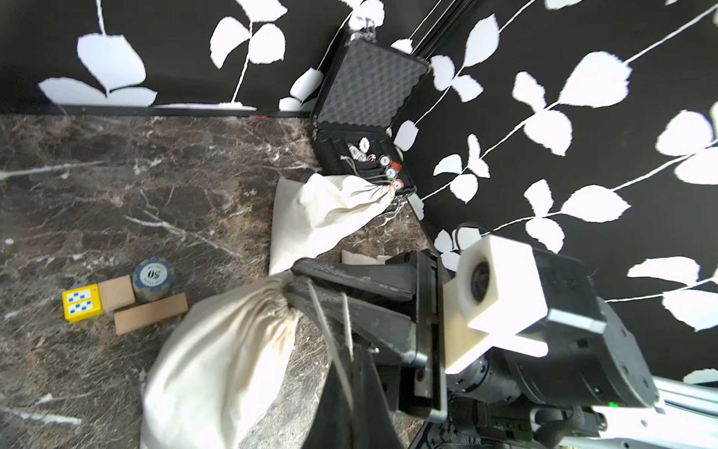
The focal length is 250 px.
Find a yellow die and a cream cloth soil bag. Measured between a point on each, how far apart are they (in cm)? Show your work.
Yellow die: pixel (80, 300), depth ≈ 28.6 cm
Cream cloth soil bag: pixel (322, 209), depth ≈ 47.2 cm
Gap in the image plane ≈ 27.3 cm
Depth gap = 47.2 − 28.6 = 18.6 cm
Distance = √(gap in the image plane² + depth gap²) = √(27.3² + 18.6²) = 33.0 cm
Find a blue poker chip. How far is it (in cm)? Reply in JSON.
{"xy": [153, 275], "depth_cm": 30.4}
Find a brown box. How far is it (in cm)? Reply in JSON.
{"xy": [133, 318], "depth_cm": 31.5}
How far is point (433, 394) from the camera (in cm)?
14.1
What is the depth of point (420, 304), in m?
0.15
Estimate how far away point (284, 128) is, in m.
0.61
